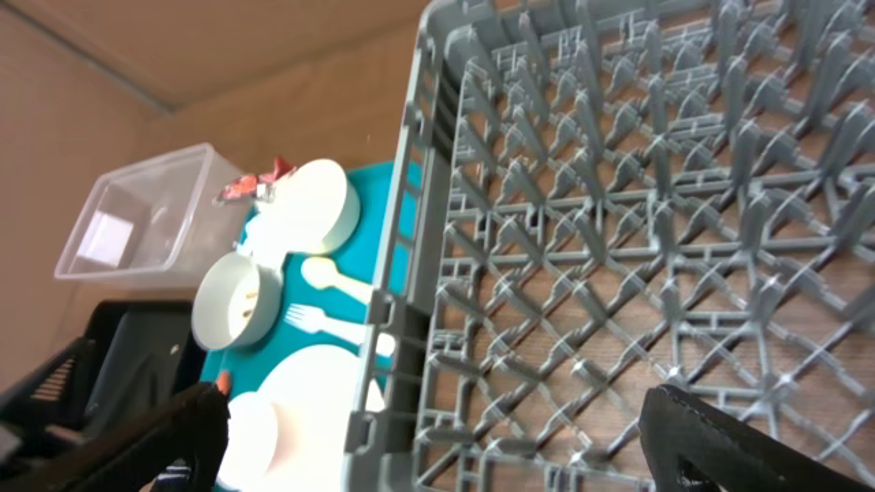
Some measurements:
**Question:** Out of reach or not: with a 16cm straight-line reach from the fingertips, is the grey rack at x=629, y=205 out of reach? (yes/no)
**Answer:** Yes.

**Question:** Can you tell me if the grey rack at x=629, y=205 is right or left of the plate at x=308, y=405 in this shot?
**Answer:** Right.

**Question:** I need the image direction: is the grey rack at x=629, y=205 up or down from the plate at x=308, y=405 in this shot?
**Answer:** Up.

